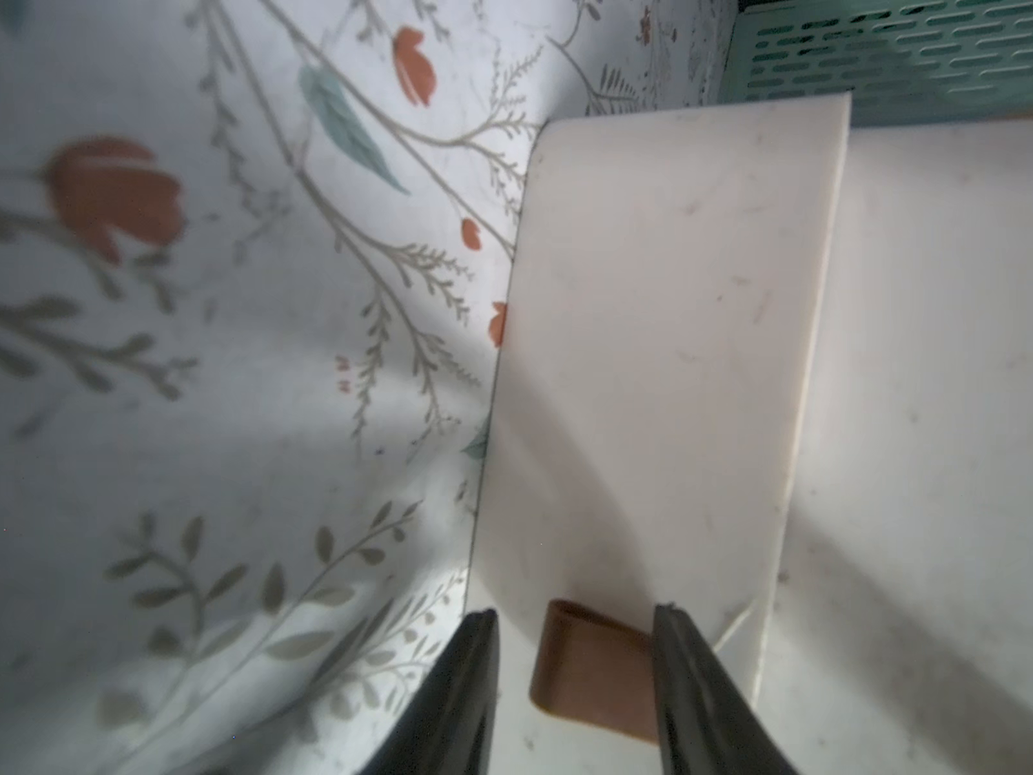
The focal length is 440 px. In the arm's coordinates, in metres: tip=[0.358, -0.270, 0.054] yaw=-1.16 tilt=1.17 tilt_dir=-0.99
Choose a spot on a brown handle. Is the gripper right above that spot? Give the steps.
Brown handle: at (589, 670)
Where the gripper would land: (561, 629)
Gap right in the image ≈ 0.000 m
Gap up in the image ≈ -0.009 m
Image right, in the arm's axes = (cos(yaw), sin(yaw)) = (cos(-1.16), sin(-1.16)) = (0.399, -0.917)
Image up, in the arm's axes = (-sin(yaw), cos(yaw)) = (0.917, 0.399)
Move = gap right * image right + gap up * image up = 0.000 * (0.399, -0.917) + (-0.009) * (0.917, 0.399) = (-0.008, -0.004) m
Target = tip + move = (0.358, -0.270) + (-0.008, -0.004) = (0.350, -0.274) m
Distance to move = sqrt((-0.008)^2 + (-0.004)^2) = 0.009 m
Lined up (within 0.02 m)? 0.009 < 0.02, so yes
